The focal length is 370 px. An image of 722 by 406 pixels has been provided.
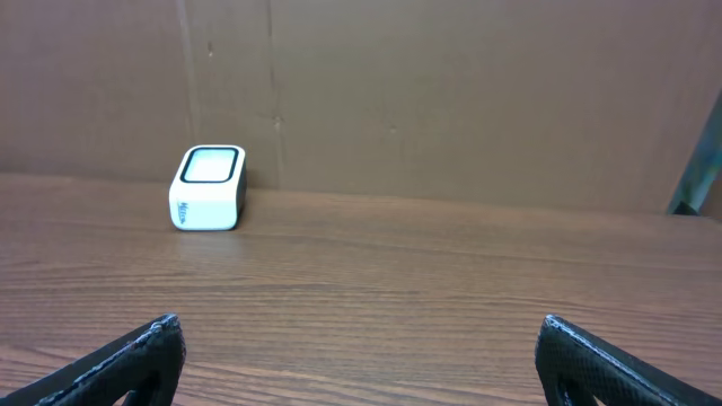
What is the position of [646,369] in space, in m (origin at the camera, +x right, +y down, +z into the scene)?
(0.052, 0.030, 0.065)

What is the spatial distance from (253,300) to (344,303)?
9.6 cm

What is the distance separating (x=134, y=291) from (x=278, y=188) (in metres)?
0.31

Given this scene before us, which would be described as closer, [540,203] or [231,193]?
[231,193]

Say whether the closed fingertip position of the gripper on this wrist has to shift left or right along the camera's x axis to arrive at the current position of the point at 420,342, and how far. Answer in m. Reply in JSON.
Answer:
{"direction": "right", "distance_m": 0.058}

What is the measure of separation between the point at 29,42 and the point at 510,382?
2.764 feet

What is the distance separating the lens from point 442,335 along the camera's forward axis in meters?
0.35

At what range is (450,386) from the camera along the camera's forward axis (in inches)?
11.64

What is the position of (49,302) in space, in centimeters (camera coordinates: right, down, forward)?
(-31.5, 10.4, 37.0)

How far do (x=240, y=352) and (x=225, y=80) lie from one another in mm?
440

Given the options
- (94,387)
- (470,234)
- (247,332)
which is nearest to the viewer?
(94,387)

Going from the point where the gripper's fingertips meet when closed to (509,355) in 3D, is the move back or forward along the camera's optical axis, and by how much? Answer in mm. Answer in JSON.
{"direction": "forward", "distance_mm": 231}

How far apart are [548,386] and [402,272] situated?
0.35 meters

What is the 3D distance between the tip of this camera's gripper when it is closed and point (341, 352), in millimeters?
250

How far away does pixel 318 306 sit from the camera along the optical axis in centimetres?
37.8

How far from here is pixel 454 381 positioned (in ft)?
0.98

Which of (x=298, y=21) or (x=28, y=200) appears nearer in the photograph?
(x=298, y=21)

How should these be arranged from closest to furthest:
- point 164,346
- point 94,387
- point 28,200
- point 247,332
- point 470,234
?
point 94,387 < point 164,346 < point 247,332 < point 470,234 < point 28,200

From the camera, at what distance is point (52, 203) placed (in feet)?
1.90

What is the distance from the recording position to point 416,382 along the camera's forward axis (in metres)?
0.30

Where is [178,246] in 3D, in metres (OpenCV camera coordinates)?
(-0.233, 0.059, 0.475)

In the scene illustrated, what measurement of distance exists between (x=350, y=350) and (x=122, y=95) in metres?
0.58

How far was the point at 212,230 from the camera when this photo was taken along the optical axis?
0.51 metres

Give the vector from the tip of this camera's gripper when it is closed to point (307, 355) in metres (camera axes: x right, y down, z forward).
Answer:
(-0.044, 0.101, 0.225)

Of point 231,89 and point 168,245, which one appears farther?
point 231,89

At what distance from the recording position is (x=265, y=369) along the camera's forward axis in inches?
12.01

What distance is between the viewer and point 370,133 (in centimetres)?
60.1
